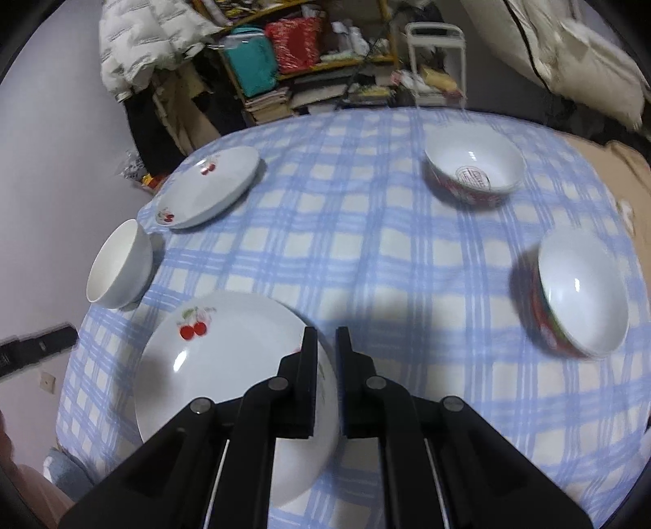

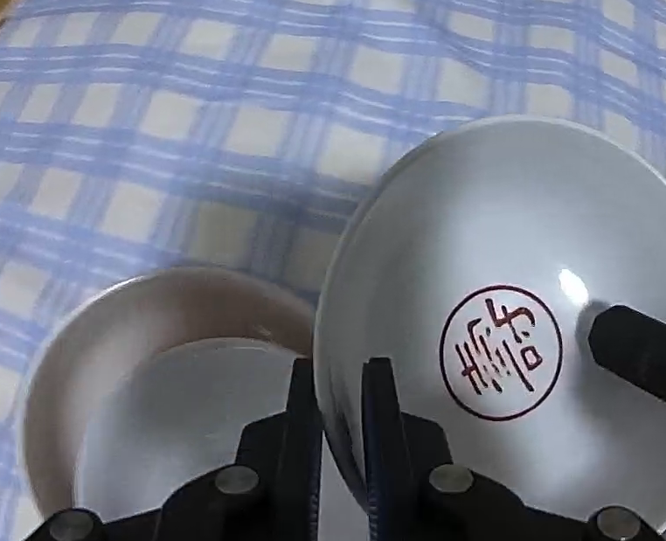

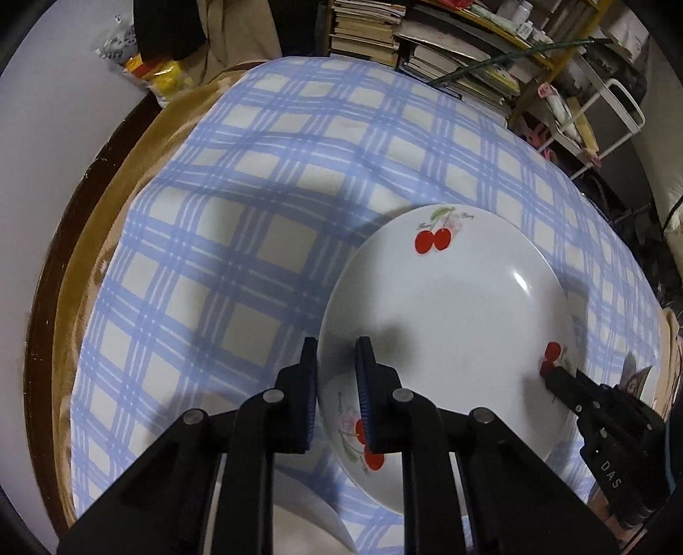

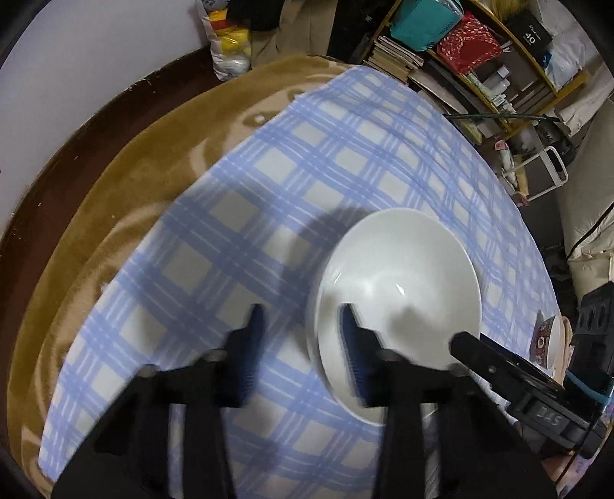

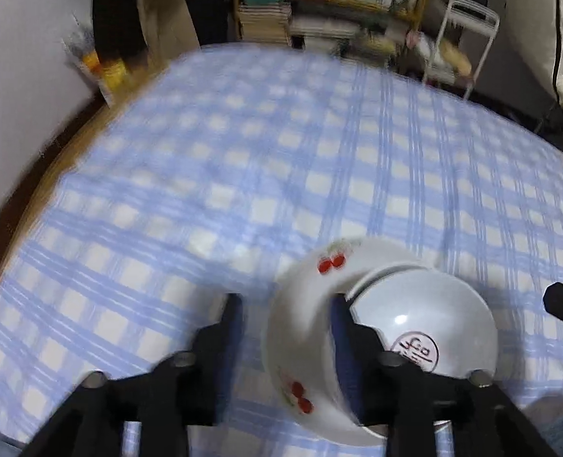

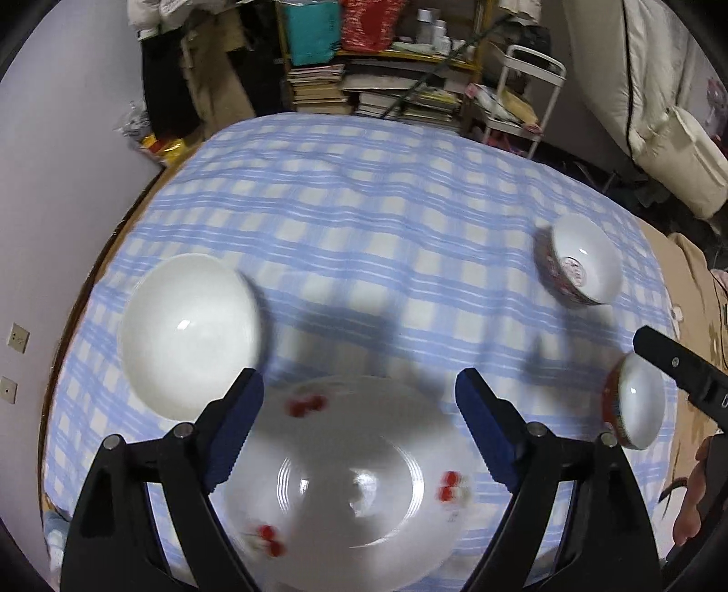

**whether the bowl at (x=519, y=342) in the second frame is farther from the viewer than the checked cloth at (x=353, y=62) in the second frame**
No

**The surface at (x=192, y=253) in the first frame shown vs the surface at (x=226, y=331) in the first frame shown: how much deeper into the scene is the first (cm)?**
7.9

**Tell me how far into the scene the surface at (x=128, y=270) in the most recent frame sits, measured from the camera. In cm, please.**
28.6

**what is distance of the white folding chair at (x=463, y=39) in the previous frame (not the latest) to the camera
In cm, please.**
87.3

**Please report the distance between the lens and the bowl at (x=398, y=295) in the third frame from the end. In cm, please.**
17.3

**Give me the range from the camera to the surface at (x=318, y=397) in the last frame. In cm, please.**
19.6

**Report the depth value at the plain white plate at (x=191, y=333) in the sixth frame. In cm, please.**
23.2

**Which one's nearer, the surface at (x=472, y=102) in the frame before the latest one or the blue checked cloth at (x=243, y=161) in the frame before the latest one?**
blue checked cloth at (x=243, y=161) in the frame before the latest one

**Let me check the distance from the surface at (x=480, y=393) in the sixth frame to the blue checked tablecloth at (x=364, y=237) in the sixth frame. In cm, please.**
21.8

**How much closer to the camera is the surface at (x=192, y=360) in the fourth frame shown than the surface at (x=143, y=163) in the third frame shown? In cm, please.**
7.9

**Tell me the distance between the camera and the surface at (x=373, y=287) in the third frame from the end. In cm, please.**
17.2

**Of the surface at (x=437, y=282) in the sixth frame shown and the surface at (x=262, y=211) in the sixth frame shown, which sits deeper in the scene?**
surface at (x=262, y=211) in the sixth frame shown

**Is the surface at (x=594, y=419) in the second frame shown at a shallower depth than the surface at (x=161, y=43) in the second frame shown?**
Yes

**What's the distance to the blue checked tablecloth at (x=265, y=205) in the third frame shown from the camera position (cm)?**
16.1

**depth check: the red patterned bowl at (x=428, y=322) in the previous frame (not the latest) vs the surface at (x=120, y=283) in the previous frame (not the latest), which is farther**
surface at (x=120, y=283) in the previous frame (not the latest)

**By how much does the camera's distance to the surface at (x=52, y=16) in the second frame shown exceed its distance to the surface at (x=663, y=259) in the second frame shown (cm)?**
17.7

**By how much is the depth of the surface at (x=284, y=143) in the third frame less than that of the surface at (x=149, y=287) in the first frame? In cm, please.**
10.3

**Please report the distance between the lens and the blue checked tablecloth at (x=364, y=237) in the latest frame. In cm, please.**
28.0

